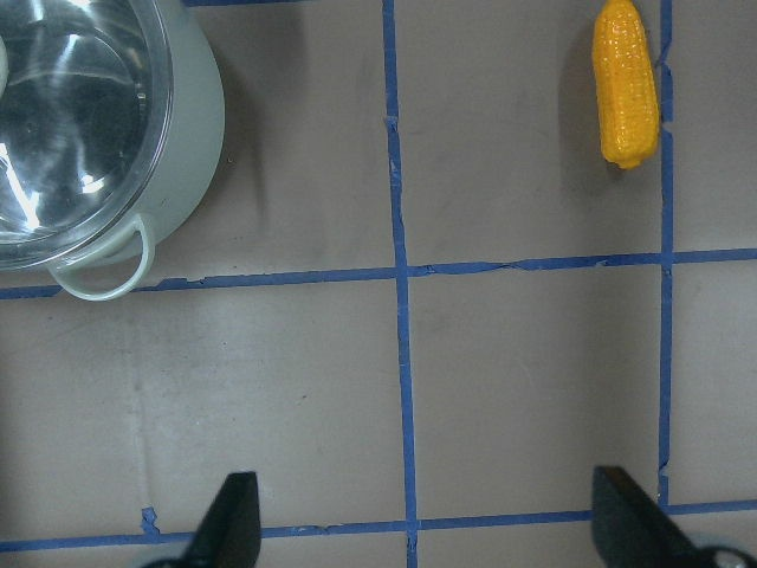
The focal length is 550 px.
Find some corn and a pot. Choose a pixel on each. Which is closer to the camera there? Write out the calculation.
Corn: at (625, 82), depth ≈ 43.0 cm
Pot: at (188, 131), depth ≈ 36.4 cm
Depths: 36.4 < 43.0
Answer: pot
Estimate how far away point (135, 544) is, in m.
0.509
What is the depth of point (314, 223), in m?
0.476
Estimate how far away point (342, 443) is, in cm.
49.9
